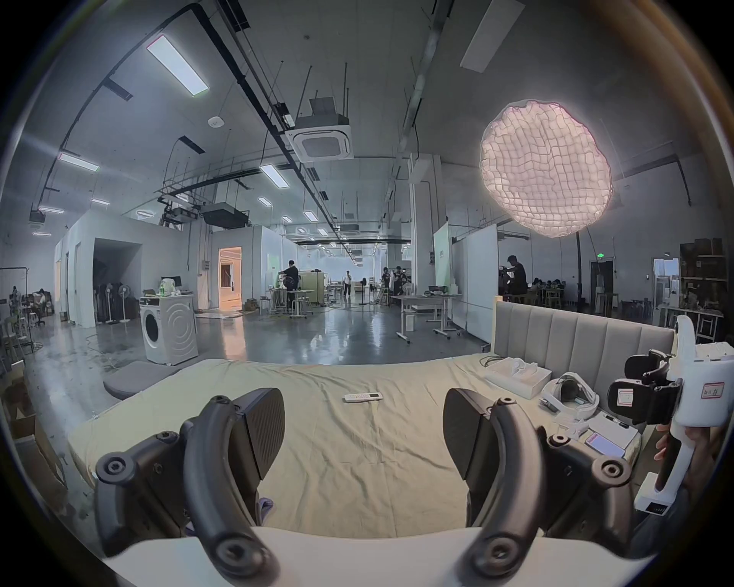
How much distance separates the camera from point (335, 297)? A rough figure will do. Around 726 centimetres.
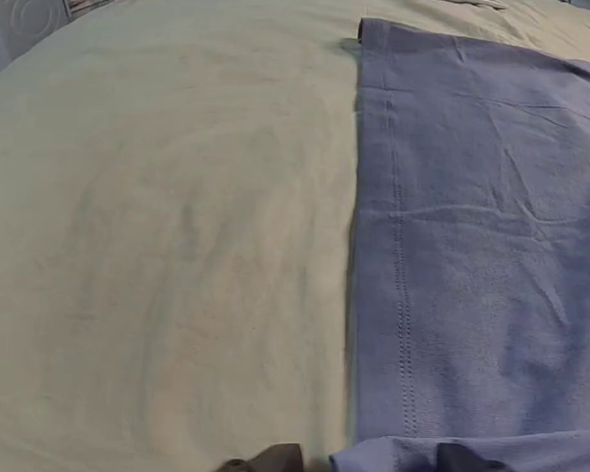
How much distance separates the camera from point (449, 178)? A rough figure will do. Around 18 centimetres.
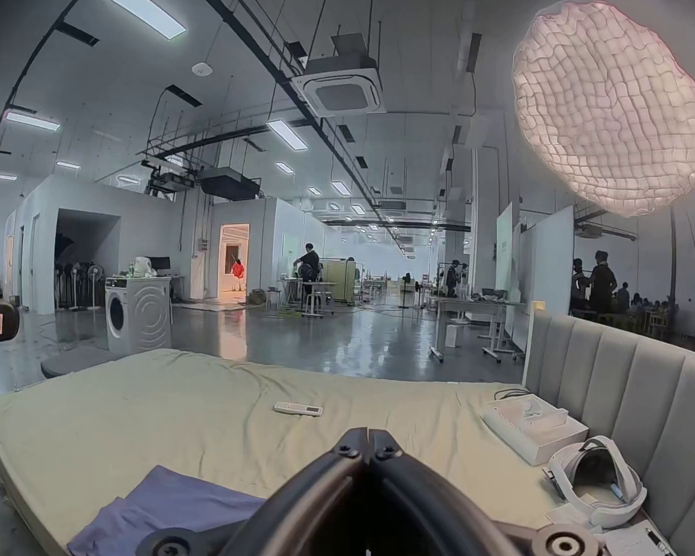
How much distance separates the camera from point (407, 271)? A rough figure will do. Around 728 centimetres.
